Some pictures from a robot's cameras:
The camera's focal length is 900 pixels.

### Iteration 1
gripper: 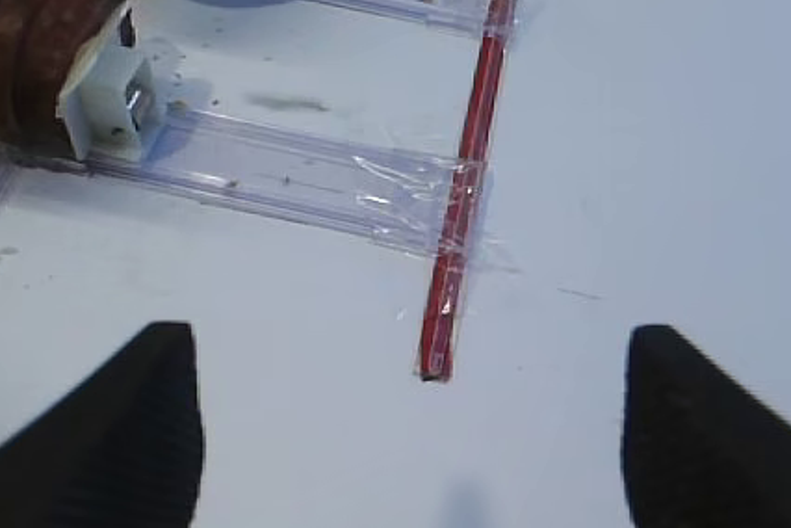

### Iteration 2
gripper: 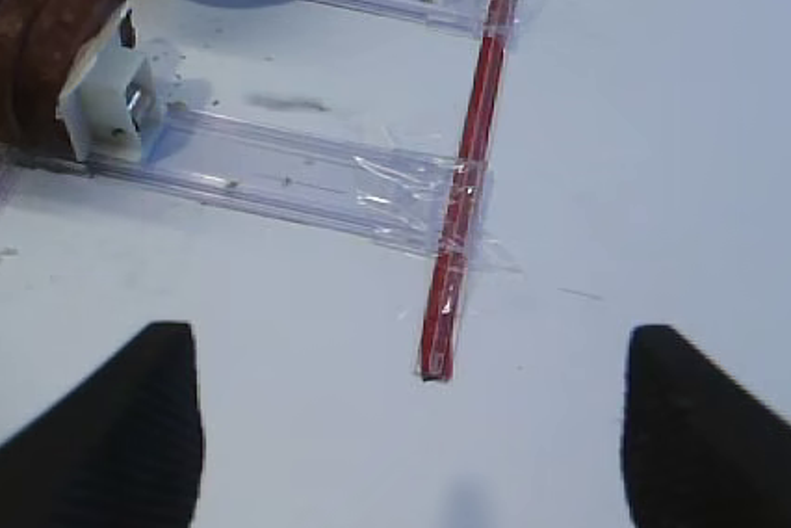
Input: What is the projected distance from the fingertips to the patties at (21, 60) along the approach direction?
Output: It's 18.3 cm.
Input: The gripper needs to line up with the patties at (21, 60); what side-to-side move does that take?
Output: Roughly 12.4 cm left for the patties at (21, 60).
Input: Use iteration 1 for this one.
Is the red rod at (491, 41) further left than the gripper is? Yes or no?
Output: no
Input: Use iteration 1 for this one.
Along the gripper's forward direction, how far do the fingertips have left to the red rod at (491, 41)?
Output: About 27.5 cm.
